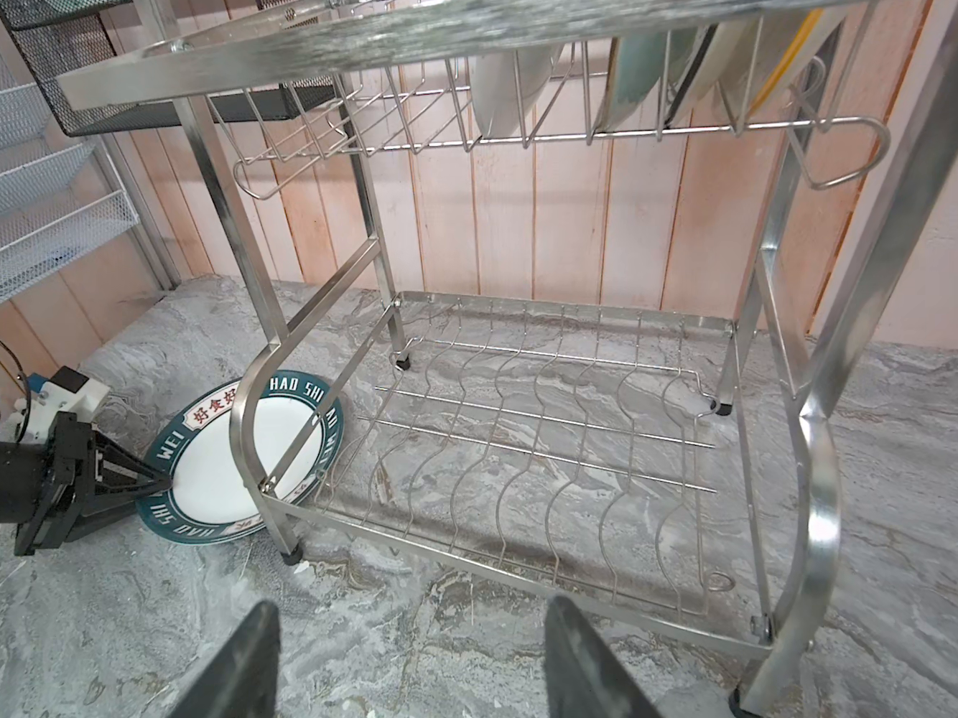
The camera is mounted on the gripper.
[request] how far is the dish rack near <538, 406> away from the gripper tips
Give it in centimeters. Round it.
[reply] roughly 40 centimeters
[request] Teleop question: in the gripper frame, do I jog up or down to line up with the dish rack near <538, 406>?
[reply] down
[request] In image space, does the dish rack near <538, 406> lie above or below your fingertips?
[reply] above
